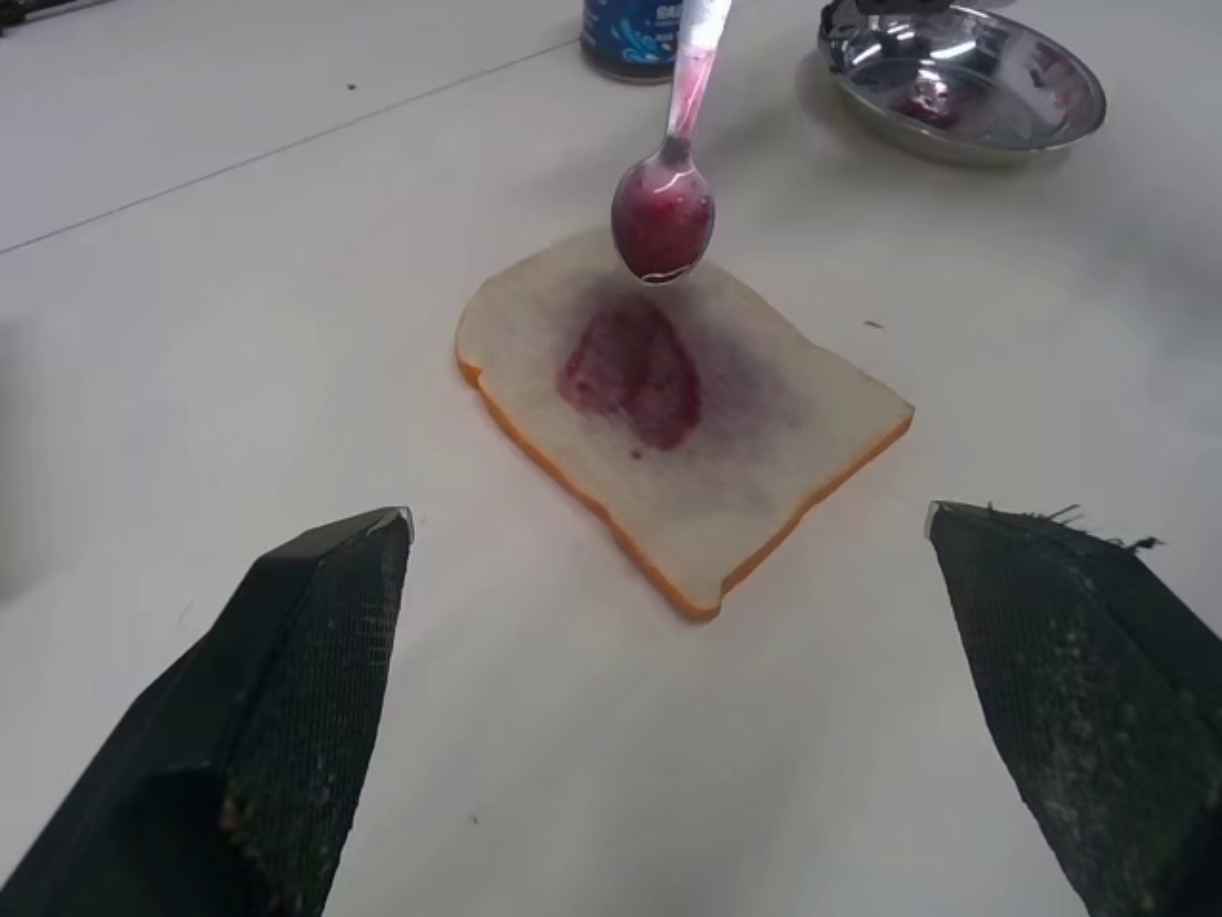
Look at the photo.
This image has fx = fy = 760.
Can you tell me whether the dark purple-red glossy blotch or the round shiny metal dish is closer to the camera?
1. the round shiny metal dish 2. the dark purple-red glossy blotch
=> 2
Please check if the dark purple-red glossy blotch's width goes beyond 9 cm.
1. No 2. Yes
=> 1
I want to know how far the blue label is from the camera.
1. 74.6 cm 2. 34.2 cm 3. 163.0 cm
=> 2
